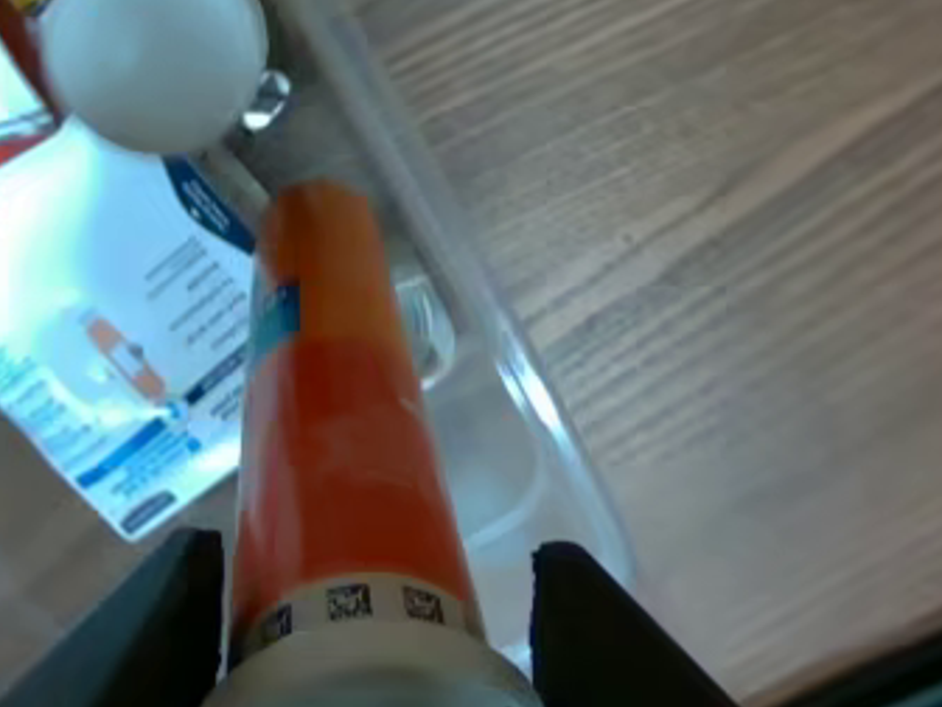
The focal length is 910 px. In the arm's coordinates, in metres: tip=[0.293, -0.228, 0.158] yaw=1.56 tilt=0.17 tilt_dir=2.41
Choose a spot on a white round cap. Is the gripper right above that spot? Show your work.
White round cap: pixel (152, 26)
Where the gripper would land: (361, 577)
Error right in the picture ~ -0.024 m
Error up in the picture ~ 0.053 m
Picture right, in the arm's axes = (cos(yaw), sin(yaw)) = (cos(1.56), sin(1.56)) = (0.011, 1.000)
Picture up, in the arm's axes = (-sin(yaw), cos(yaw)) = (-1.000, 0.011)
Move = error right * picture right + error up * picture up = -0.024 * (0.011, 1.000) + 0.053 * (-1.000, 0.011) = (-0.053, -0.023) m
Goal = tip + move = (0.293, -0.228) + (-0.053, -0.023) = (0.240, -0.251) m
Distance to move = sqrt((-0.053)**2 + (-0.023)**2) = 0.058 m
Lined up (within 0.02 m)? 0.058 >= 0.02, so no
